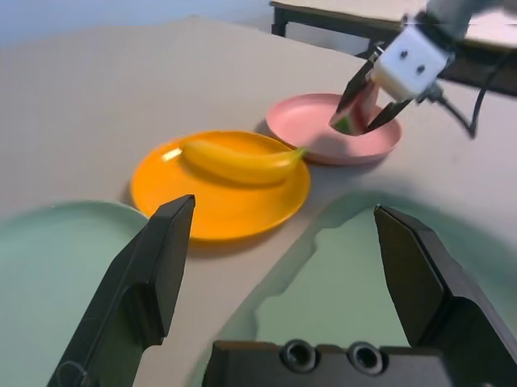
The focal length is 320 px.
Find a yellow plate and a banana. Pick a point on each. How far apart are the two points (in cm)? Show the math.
Yellow plate: pixel (232, 211), depth ~ 34.5 cm
Banana: pixel (237, 167), depth ~ 37.3 cm
Offset across the image ~ 5.1 cm
Depth offset = 37.3 - 34.5 = 2.8 cm
Straight-line distance = sqrt(offset across the image**2 + depth offset**2) = sqrt(5.1**2 + 2.8**2) = 5.8 cm
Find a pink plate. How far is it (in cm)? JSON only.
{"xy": [296, 120], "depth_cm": 49.6}
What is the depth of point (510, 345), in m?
0.067
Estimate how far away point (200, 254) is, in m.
0.308
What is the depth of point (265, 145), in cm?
42.4
